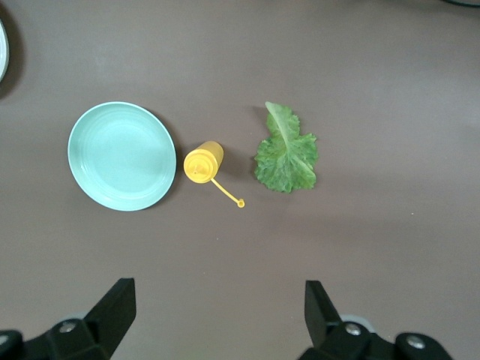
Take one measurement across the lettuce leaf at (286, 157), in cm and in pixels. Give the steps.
True size ≈ 14.2 cm
Edge pixels: (280, 191), (296, 114)
Size in the image = √((296 − 280)² + (191 − 114)²) = 79 px
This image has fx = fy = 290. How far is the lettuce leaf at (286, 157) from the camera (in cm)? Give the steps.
Distance from the camera = focal length × true size / size in the image = 290 × 14.2 / 79 = 52.1 cm
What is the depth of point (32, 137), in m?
0.544
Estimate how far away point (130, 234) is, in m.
0.586
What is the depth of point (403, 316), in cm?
61.0
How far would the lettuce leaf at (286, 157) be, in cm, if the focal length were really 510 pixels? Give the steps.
Distance from the camera = focal length × true size / size in the image = 510 × 14.2 / 79 = 91.7 cm
